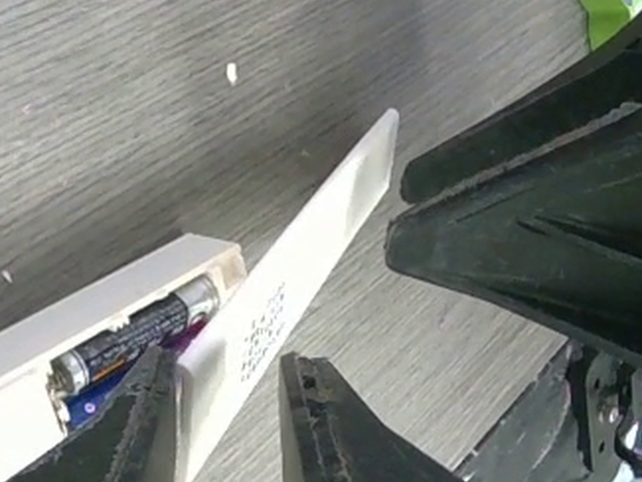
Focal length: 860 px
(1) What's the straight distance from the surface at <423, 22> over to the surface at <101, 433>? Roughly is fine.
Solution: roughly 22 centimetres
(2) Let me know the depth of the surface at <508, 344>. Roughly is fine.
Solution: roughly 37 centimetres
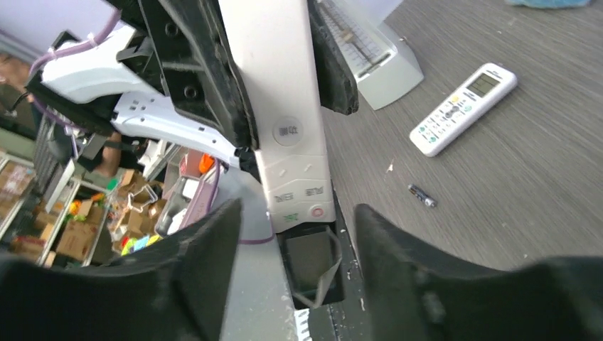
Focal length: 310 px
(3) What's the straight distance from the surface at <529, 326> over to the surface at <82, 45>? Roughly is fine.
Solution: roughly 45 centimetres
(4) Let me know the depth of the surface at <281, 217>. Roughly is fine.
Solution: roughly 13 centimetres
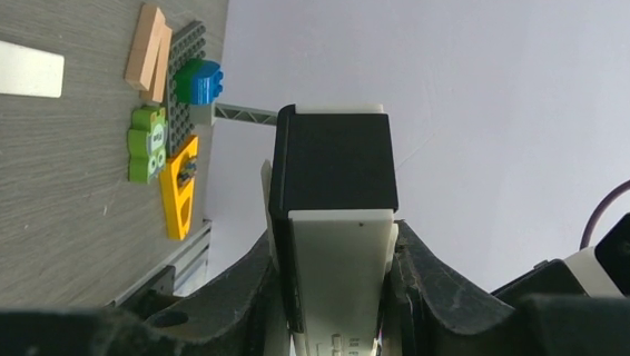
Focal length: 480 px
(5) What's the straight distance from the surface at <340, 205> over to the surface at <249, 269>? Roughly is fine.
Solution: roughly 3 centimetres
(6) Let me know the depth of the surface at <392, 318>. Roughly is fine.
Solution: roughly 10 centimetres
